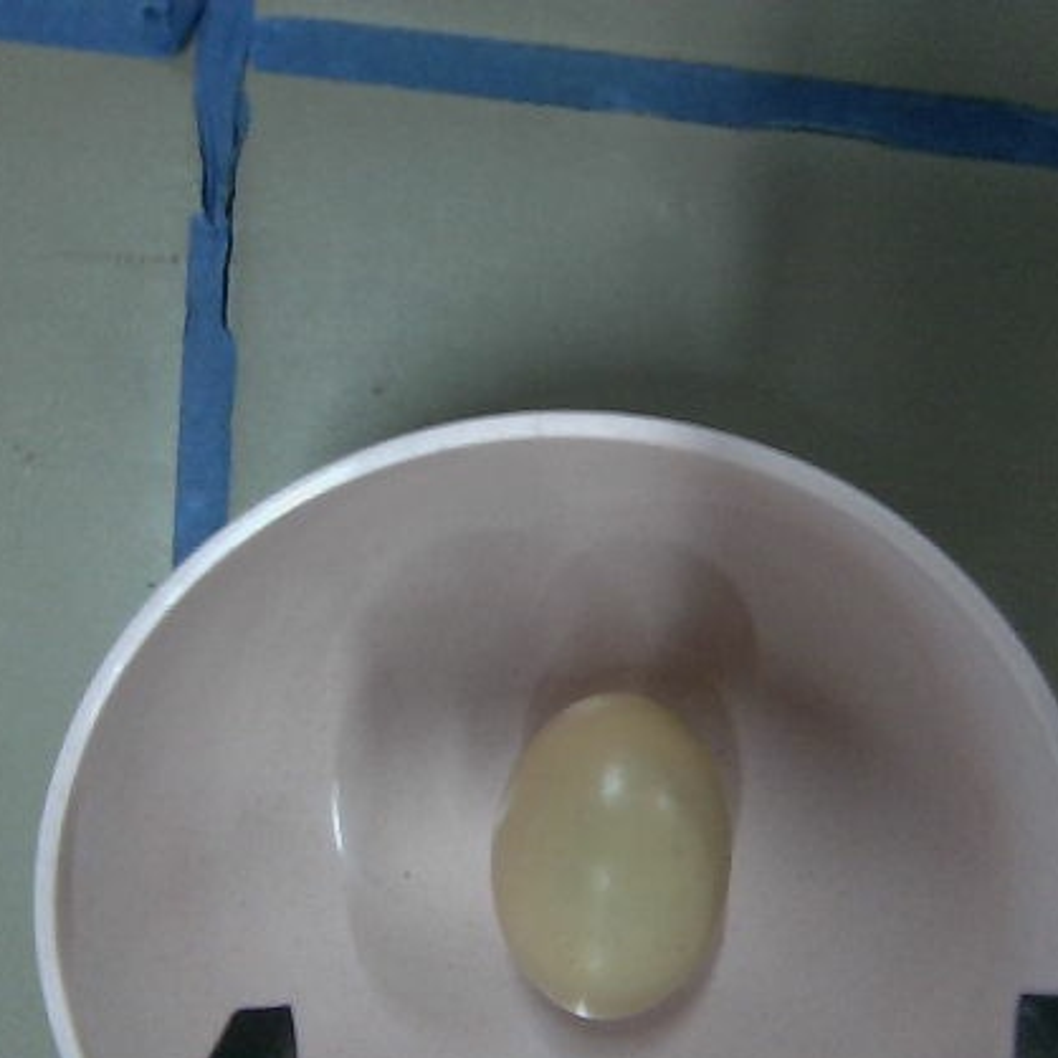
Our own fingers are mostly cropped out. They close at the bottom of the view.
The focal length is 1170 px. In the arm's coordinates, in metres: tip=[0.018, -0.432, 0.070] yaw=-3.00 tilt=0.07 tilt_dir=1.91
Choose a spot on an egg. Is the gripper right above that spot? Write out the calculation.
Egg: at (613, 828)
Spot straight below the gripper: (629, 919)
Gap right in the picture ≈ -0.003 m
Gap up in the picture ≈ 0.015 m
Picture right, in the arm's axes = (cos(yaw), sin(yaw)) = (cos(-3.00), sin(-3.00)) = (-0.990, -0.141)
Picture up, in the arm's axes = (-sin(yaw), cos(yaw)) = (0.141, -0.990)
Move = gap right · picture right + gap up · picture up = -0.003 · (-0.990, -0.141) + 0.015 · (0.141, -0.990) = (0.005, -0.014) m
Goal = tip + move = (0.018, -0.432) + (0.005, -0.014) = (0.023, -0.446) m
Distance to move = √(0.005² + (-0.014)²) = 0.015 m
Lined up (within 0.02 m)? 0.015 < 0.02, so yes
